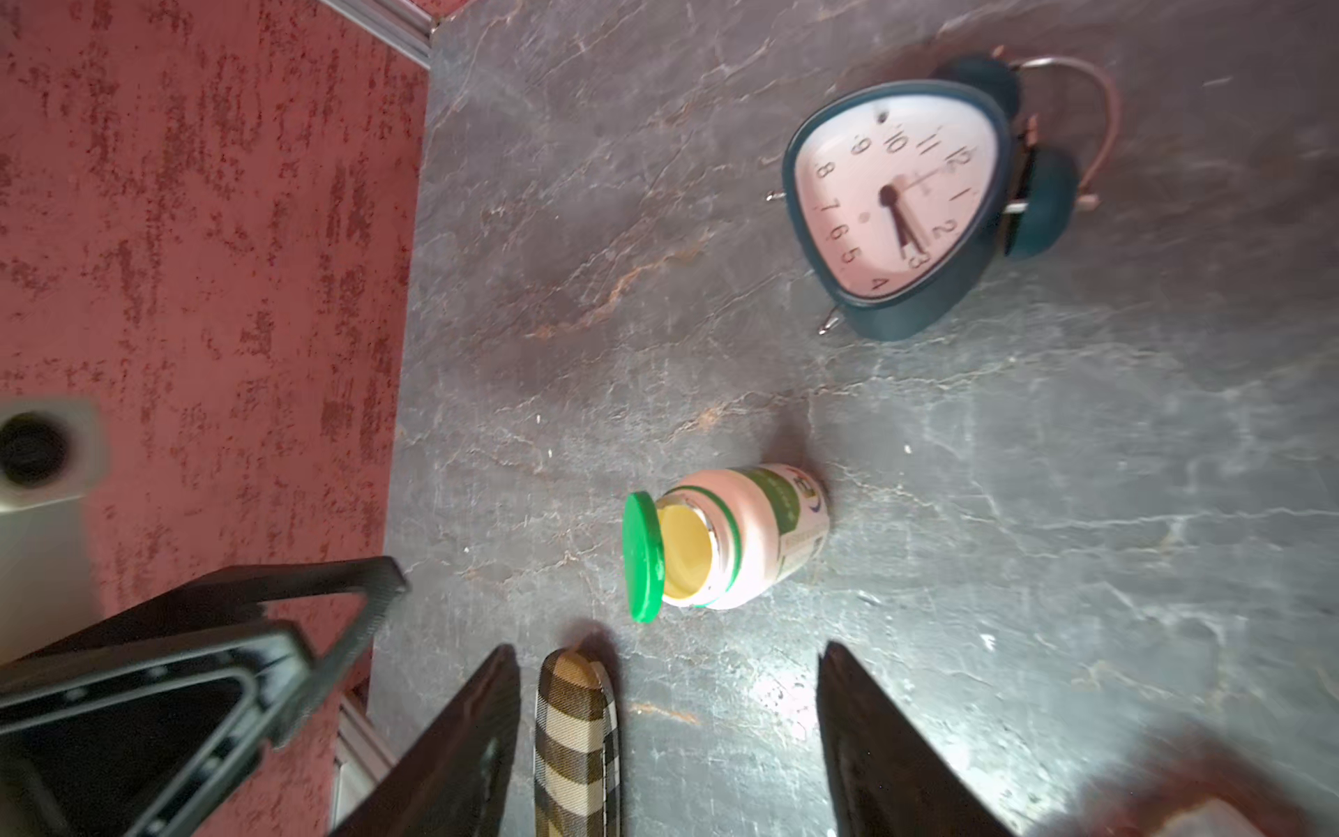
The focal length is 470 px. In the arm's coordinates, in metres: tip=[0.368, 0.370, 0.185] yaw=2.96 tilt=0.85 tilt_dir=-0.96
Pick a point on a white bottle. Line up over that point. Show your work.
White bottle: at (732, 530)
Where the gripper would land: (877, 545)
Gap right in the image ≈ -0.024 m
Gap up in the image ≈ 0.016 m
Image right, in the arm's axes = (cos(yaw), sin(yaw)) = (cos(2.96), sin(2.96)) = (-0.984, 0.181)
Image up, in the arm's axes = (-sin(yaw), cos(yaw)) = (-0.181, -0.984)
Move = gap right × image right + gap up × image up = -0.024 × (-0.984, 0.181) + 0.016 × (-0.181, -0.984) = (0.021, -0.020) m
Target = tip + move = (0.368, 0.370) + (0.021, -0.020) = (0.389, 0.350) m
Length of the move = √(0.021² + (-0.020)²) = 0.029 m
Already lined up (within 0.02 m)? 0.029 ≥ 0.02, so no
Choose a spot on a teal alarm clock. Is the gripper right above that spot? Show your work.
Teal alarm clock: at (923, 187)
Where the gripper would land: (877, 545)
Gap right in the image ≈ 0.034 m
Gap up in the image ≈ 0.135 m
Image right, in the arm's axes = (cos(yaw), sin(yaw)) = (cos(2.96), sin(2.96)) = (-0.984, 0.181)
Image up, in the arm's axes = (-sin(yaw), cos(yaw)) = (-0.181, -0.984)
Move = gap right × image right + gap up × image up = 0.034 × (-0.984, 0.181) + 0.135 × (-0.181, -0.984) = (-0.058, -0.127) m
Target = tip + move = (0.368, 0.370) + (-0.058, -0.127) = (0.310, 0.243) m
Length of the move = √((-0.058)² + (-0.127)²) = 0.140 m
Lined up (within 0.02 m)? 0.140 ≥ 0.02, so no
